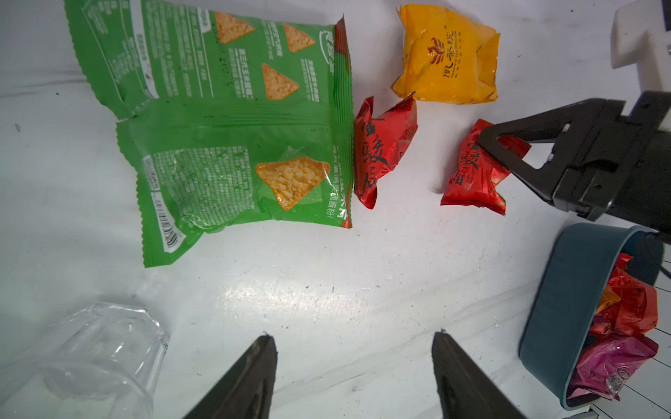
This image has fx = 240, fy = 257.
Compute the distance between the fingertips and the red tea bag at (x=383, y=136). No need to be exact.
Approximately 5 inches.
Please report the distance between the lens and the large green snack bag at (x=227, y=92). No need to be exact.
Approximately 5 inches.
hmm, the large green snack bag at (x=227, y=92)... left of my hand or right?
Left.
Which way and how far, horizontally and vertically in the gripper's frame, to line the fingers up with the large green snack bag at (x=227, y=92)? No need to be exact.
Left: 2 inches; up: 3 inches.
